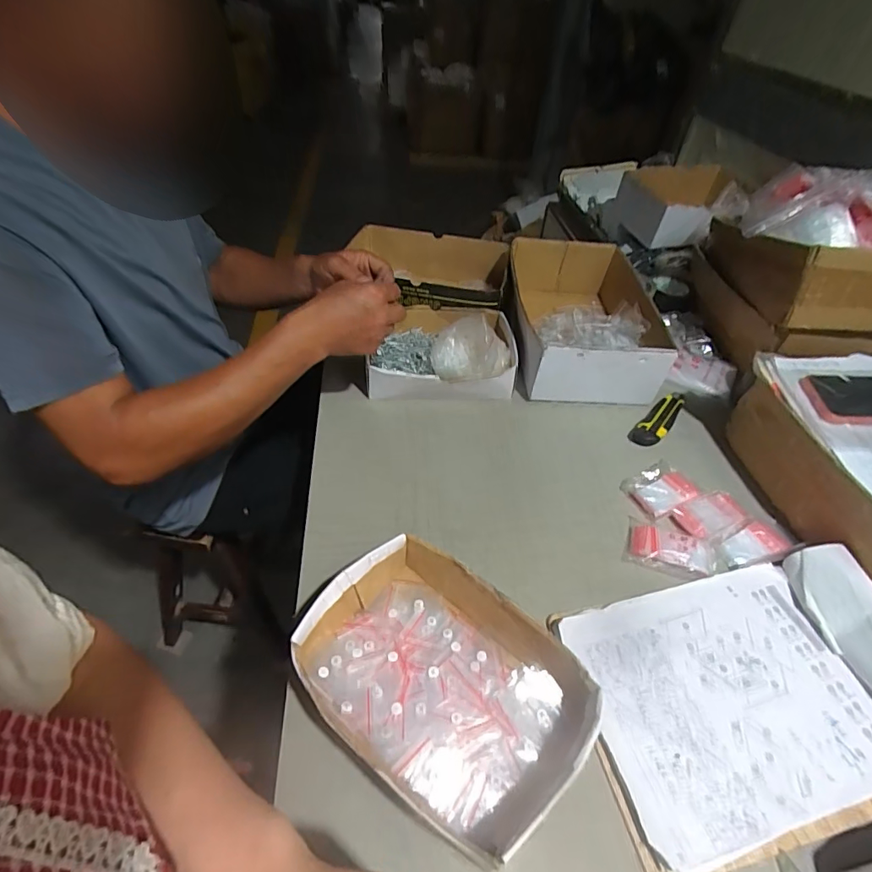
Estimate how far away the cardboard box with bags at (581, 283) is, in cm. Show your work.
Edges: (593, 243), (593, 404)
Real size across the line of sight: about 27.1 cm
Apparent size = 404 - 243 = 161 px
Focal length: about 480 px
Depth = focal length * real size / apparent size = 480 * 27.1 / 161 = 80.8 cm
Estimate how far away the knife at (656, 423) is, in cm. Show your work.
Edges: (684, 395), (636, 445)
Real size across the line of sight: about 10.5 cm
Apparent size = sqrt((684 - 636)^2 + (445 - 395)^2) = 69 px
Depth = focal length * real size / apparent size = 480 * 10.5 / 69 = 73.0 cm
